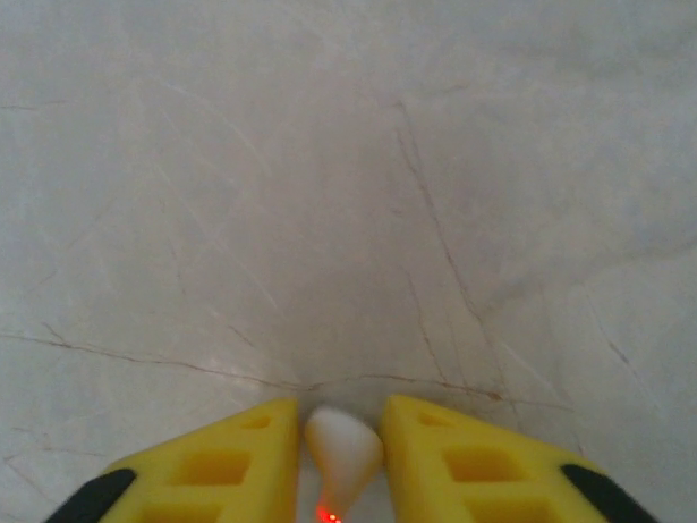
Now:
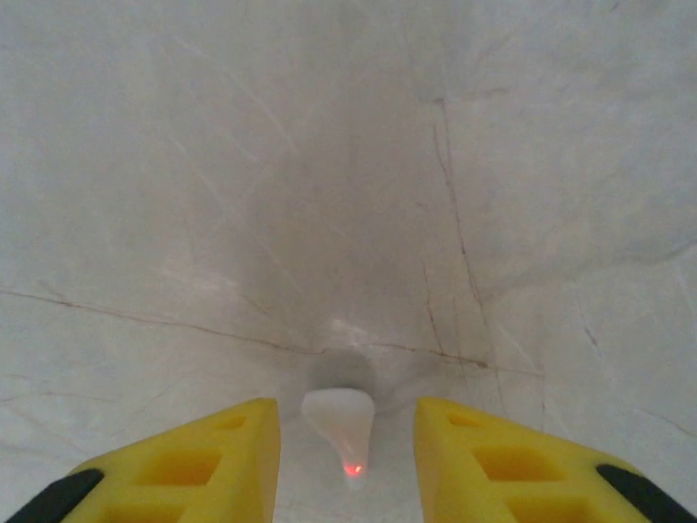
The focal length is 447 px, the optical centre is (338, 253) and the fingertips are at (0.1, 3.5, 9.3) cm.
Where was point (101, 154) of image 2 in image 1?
[100, 193]
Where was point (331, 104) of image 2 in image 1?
[298, 122]
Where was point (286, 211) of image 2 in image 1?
[265, 232]
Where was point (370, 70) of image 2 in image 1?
[329, 85]
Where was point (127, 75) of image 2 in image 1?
[121, 118]
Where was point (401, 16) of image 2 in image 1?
[352, 33]
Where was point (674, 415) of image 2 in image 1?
out of view
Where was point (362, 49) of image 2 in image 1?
[320, 67]
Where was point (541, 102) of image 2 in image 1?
[501, 93]
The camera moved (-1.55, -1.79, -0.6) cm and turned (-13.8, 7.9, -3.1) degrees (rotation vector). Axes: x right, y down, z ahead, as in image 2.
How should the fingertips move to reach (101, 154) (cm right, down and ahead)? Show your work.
In image 1: (100, 193)
Lens distortion: small
Corrected for the turn = (100, 193) rotated by (13.8, -7.9, 3.1) degrees = (0, 48)
Parallax in y = 48 - 154 = -106 px
Pixels from centre = 48 - 253 = -205 px
Depth = (focal length * move down - pixels from centre * move ahead) / parallax = (447 * (-1.79) - (-205) * (-0.6)) / (-106) = (-800.13 - 123) / (-106) = -923.13 / (-106) = 8.7 cm
Right of the camera = (x - centre x) * depth / focal length = (101 - 338) * 8.7 / 447 = -4.6 cm
Down from the camera = (y - centre y) * depth / focal length = (154 - 253) * 8.7 / 447 = -1.9 cm
Offset = (right, down, depth) - fingertips = (-4.6, -1.9, 8.7) - (0.1, 3.5, 9.3) = (-4.7, -5.4, -0.6) cm
Between the fingers? no
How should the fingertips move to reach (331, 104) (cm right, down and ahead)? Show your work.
In image 1: (298, 122)
Lens distortion: small
Corrected for the turn = (298, 122) rotated by (13.8, -7.9, 3.1) degrees = (238, -16)
Parallax in y = -16 - 104 = -120 px
Pixels from centre = -16 - 253 = -269 px
Depth = (focal length * move down - pixels from centre * move ahead) / parallax = (447 * (-1.79) - (-269) * (-0.6)) / (-120) = (-800.13 - 161.4) / (-120) = -961.53 / (-120) = 8.0 cm
Right of the camera = (x - centre x) * depth / focal length = (331 - 338) * 8.0 / 447 = -0.1 cm
Down from the camera = (y - centre y) * depth / focal length = (104 - 253) * 8.0 / 447 = -2.7 cm
Offset = (right, down, depth) - fingertips = (-0.1, -2.7, 8.0) - (0.1, 3.5, 9.3) = (-0.2, -6.2, -1.3) cm
Between the fingers? no
